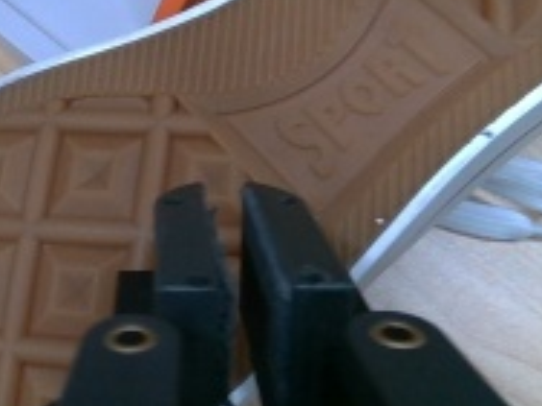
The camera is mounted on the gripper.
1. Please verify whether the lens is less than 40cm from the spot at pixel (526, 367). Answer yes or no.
yes
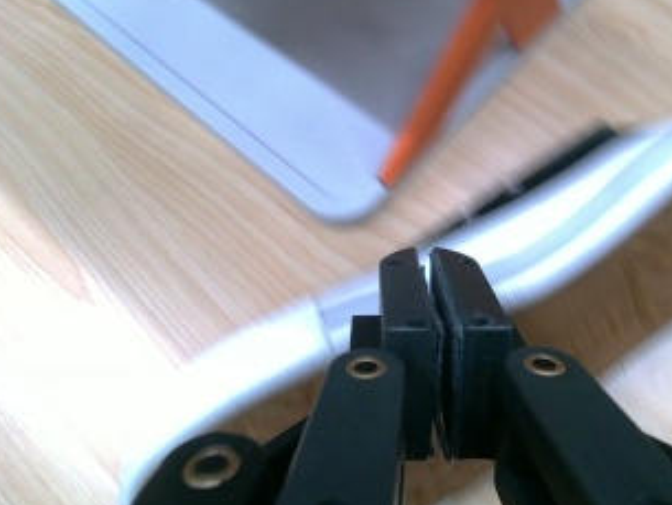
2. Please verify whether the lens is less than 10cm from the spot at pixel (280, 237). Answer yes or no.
no
